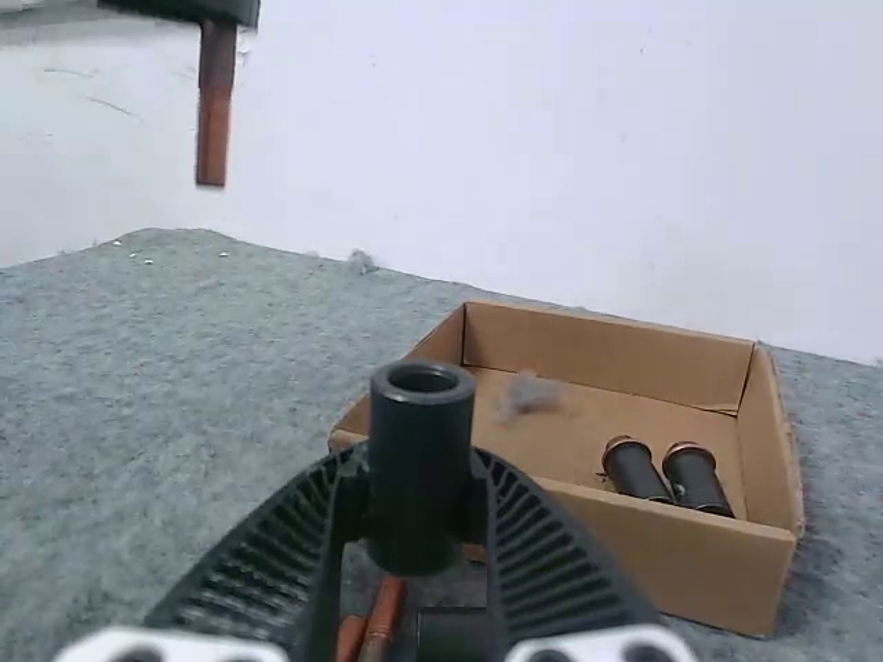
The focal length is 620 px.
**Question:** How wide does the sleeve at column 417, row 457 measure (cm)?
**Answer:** 1.8 centimeters

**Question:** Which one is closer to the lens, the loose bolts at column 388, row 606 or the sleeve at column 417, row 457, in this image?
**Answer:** the sleeve

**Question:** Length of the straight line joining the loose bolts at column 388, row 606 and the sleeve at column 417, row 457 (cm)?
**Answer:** 11.9 centimeters

